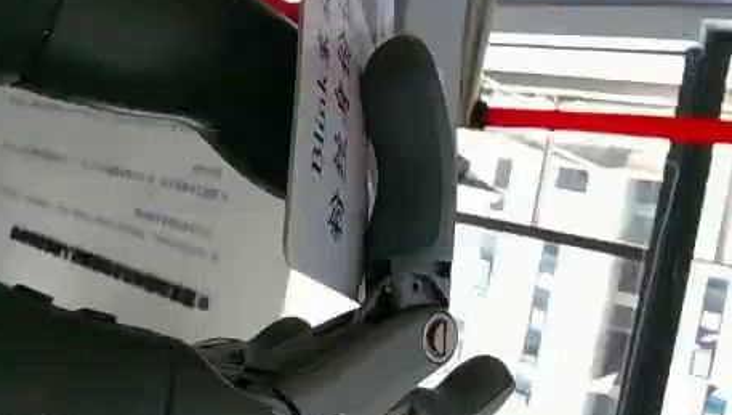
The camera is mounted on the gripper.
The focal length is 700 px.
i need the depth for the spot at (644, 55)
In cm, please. 359.8 cm
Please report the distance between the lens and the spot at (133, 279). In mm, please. 3613 mm
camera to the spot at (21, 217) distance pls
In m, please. 4.133 m
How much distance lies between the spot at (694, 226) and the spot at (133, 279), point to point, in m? 2.803 m
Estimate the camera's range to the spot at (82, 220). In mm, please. 3872 mm
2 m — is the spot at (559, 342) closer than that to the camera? no
